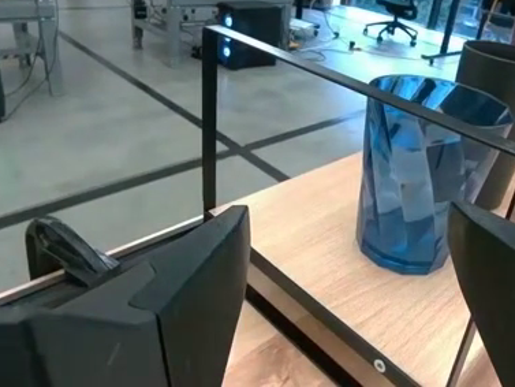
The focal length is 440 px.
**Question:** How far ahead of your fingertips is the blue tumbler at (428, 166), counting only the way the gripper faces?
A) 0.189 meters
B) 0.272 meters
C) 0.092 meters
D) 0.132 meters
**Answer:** D) 0.132 meters

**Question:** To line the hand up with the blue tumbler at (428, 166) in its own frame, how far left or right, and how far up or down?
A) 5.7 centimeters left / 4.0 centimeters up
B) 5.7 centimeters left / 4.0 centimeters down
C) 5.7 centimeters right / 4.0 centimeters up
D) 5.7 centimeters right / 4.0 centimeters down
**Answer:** D) 5.7 centimeters right / 4.0 centimeters down

